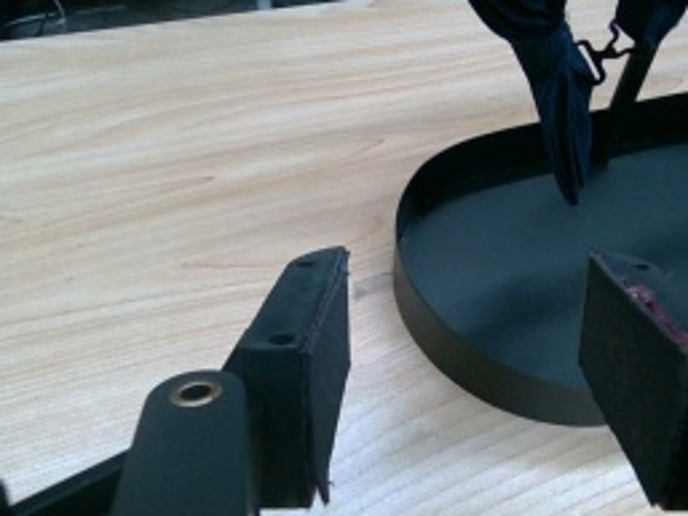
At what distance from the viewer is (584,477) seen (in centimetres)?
20.8

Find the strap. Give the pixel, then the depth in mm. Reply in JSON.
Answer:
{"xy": [544, 49], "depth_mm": 180}

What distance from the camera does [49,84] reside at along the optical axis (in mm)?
374

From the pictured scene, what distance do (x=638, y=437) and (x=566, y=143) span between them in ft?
0.48

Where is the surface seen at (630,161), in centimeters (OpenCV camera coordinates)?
(16.8, -5.7, 32.3)

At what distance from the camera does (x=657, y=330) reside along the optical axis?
74mm

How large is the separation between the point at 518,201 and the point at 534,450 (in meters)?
0.14

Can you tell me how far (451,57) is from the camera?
1.326 feet

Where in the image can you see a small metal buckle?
[600,54]

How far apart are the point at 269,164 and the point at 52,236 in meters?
0.11

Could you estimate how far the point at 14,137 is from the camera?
0.34 m

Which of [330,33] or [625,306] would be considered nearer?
[625,306]

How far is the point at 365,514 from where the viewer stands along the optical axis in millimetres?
202

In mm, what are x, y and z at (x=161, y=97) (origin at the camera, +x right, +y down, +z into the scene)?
(-108, -97, 366)

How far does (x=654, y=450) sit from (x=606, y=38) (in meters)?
0.43

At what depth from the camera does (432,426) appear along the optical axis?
223 millimetres

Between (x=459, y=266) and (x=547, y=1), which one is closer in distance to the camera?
(x=547, y=1)

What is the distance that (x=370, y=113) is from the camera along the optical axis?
0.36 metres

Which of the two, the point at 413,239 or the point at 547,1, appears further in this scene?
the point at 413,239
